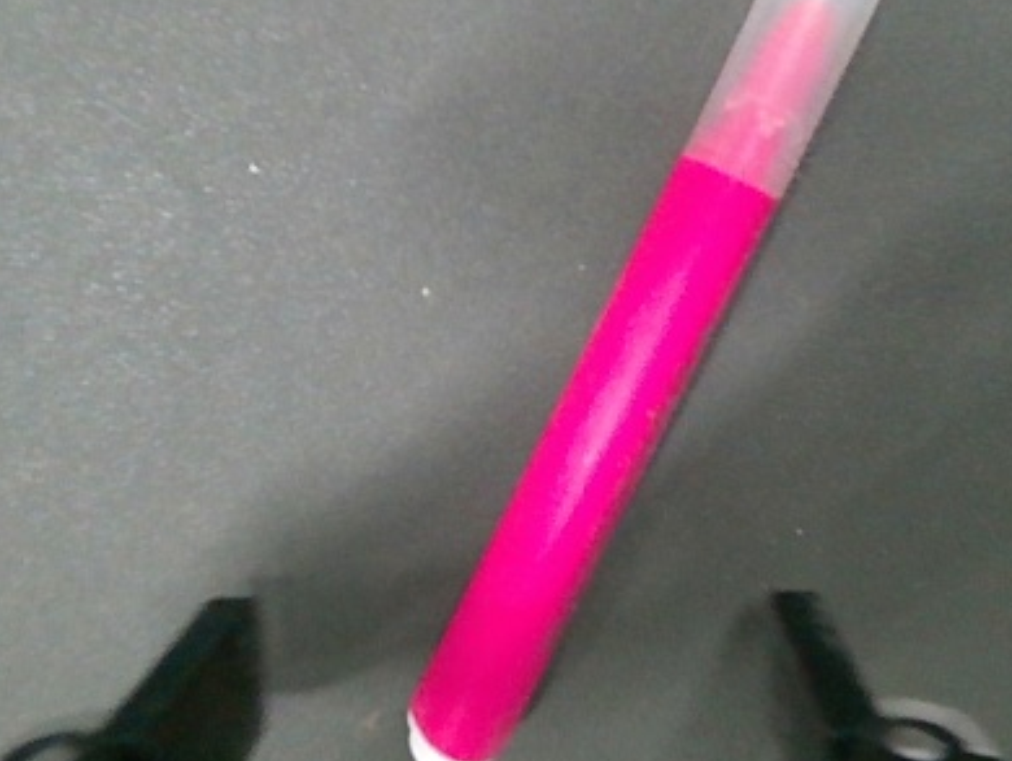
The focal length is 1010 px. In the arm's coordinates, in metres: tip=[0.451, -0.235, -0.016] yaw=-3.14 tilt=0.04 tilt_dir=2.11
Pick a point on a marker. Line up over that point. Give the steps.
Marker: pixel (639, 398)
Going straight down, the gripper lands at: (518, 672)
Offset right in the picture ≈ 0.019 m
Offset up in the picture ≈ 0.049 m
Picture right, in the arm's axes = (cos(yaw), sin(yaw)) = (cos(-3.14), sin(-3.14)) = (-1.000, -0.002)
Picture up, in the arm's axes = (-sin(yaw), cos(yaw)) = (0.002, -1.000)
Move = offset right * picture right + offset up * picture up = 0.019 * (-1.000, -0.002) + 0.049 * (0.002, -1.000) = (-0.019, -0.049) m
Goal = tip + move = (0.451, -0.235) + (-0.019, -0.049) = (0.432, -0.284) m
Distance to move = sqrt((-0.019)^2 + (-0.049)^2) = 0.053 m
Already lined up (within 0.02 m)? 0.053 >= 0.02, so no
